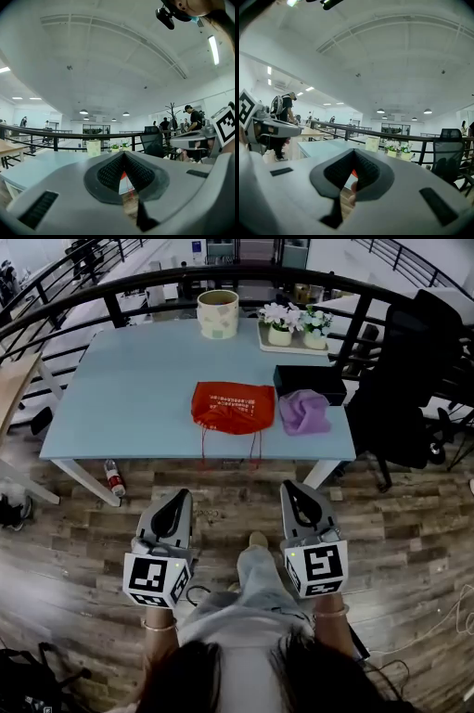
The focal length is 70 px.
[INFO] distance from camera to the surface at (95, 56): 2.0 metres
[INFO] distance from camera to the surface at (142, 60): 2.1 metres
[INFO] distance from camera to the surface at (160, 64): 2.1 metres
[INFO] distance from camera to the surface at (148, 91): 3.9 metres
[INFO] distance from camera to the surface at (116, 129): 5.9 metres
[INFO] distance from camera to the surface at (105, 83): 3.4 metres
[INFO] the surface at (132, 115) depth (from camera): 5.7 metres
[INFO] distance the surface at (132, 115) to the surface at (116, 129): 1.7 metres
